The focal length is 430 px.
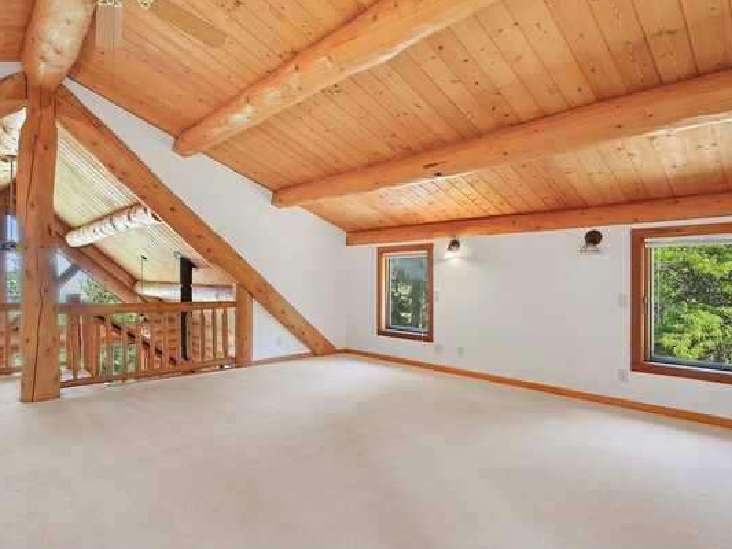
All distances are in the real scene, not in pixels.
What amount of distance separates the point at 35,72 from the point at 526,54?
390cm

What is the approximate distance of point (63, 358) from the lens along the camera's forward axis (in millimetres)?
6535

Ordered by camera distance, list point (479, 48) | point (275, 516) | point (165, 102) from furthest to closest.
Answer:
point (165, 102) → point (479, 48) → point (275, 516)

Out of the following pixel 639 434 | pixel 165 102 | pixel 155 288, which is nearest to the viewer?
pixel 639 434

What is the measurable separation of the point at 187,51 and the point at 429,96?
1904 millimetres

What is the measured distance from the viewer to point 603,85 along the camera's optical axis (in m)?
2.85

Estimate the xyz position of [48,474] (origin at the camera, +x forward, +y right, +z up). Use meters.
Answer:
(2.40, -1.82, -1.14)

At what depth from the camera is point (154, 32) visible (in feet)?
10.1

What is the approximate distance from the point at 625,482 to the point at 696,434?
4.32 feet

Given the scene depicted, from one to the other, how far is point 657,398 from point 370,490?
299 cm

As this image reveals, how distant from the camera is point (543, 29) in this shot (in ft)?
8.39

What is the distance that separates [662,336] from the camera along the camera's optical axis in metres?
4.05

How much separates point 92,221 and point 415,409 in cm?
587

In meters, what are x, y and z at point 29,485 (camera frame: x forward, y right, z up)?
(2.27, -1.83, -1.14)

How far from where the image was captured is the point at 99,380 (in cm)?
439

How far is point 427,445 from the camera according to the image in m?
3.00

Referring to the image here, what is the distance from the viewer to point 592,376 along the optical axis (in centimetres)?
429

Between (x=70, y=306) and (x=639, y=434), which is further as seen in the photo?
(x=70, y=306)

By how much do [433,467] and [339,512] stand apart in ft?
2.48

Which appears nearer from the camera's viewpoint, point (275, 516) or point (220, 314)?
point (275, 516)

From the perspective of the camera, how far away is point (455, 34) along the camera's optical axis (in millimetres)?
2716

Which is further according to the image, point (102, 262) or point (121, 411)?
point (102, 262)

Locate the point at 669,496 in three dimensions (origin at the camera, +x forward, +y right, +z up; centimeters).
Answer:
(241, 162, -119)
